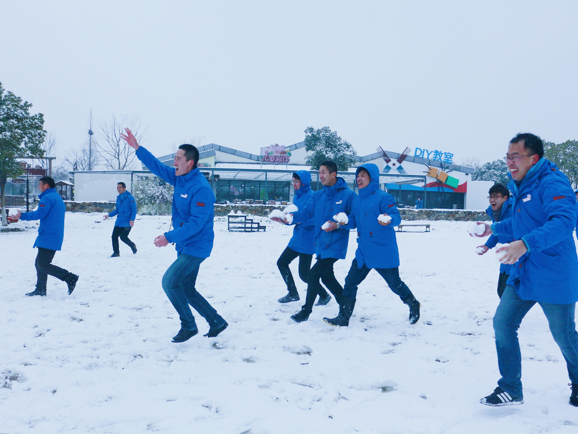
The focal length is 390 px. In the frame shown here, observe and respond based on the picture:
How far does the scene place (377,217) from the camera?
13.4 ft

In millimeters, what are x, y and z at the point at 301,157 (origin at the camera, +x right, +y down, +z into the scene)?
(1386, -6491, 42590)

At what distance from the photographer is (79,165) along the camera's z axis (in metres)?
53.9

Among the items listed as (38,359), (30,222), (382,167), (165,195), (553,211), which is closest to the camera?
(553,211)

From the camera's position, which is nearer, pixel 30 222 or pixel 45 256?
pixel 45 256

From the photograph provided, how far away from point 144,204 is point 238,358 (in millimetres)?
23715

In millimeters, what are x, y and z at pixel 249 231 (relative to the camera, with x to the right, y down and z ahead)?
(-1673, 629, 16536)

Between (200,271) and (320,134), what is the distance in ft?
94.4

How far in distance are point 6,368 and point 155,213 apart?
2203cm

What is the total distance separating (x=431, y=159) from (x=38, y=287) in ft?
134

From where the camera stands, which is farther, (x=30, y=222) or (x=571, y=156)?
(x=571, y=156)

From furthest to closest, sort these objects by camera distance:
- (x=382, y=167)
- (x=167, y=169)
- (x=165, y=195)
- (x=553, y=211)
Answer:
1. (x=382, y=167)
2. (x=165, y=195)
3. (x=167, y=169)
4. (x=553, y=211)

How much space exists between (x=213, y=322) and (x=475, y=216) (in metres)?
26.8

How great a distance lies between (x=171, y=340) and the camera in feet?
12.7

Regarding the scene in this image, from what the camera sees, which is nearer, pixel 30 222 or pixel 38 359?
pixel 38 359

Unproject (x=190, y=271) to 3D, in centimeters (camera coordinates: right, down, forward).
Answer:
(-90, 49, 357)

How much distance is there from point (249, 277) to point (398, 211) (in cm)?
387

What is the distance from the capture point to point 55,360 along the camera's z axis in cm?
339

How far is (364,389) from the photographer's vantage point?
9.68ft

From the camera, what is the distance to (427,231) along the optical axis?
720 inches

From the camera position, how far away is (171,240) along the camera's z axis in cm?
339

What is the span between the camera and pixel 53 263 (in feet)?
28.0

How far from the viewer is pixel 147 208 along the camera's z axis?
967 inches
